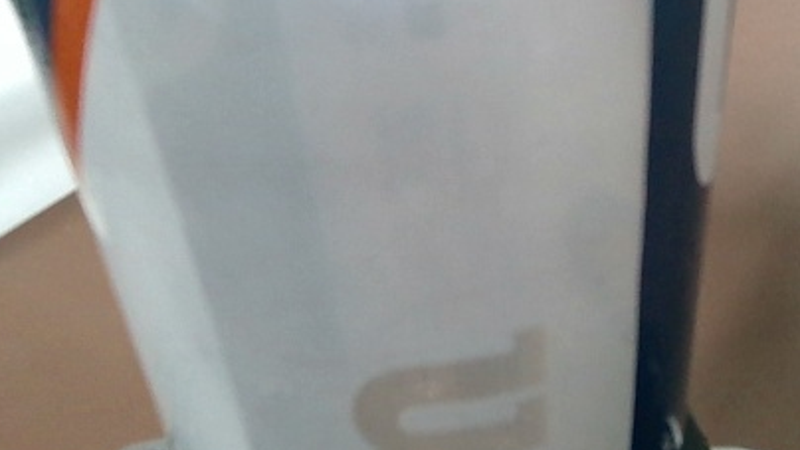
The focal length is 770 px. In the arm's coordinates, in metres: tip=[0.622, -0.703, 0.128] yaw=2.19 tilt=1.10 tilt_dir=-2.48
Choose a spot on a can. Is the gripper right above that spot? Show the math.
Can: at (371, 108)
Spot straight below the gripper: below the image
Error right in the image ≈ 0.010 m
Error up in the image ≈ -0.054 m, ignoring height (the point only appears above the landing spot because of the viewpoint)
Image right, in the arm's axes = (cos(yaw), sin(yaw)) = (cos(2.19), sin(2.19)) = (-0.580, 0.814)
Image up, in the arm's axes = (-sin(yaw), cos(yaw)) = (-0.814, -0.580)
Move = error right × image right + error up × image up = 0.010 × (-0.580, 0.814) + (-0.054) × (-0.814, -0.580) = (0.038, 0.039) m
Goal = tip + move = (0.622, -0.703) + (0.038, 0.039) = (0.660, -0.664) m
Distance to move = √(0.038² + 0.039²) = 0.054 m
Lined up (within 0.02 m)? 0.054 ≥ 0.02, so no
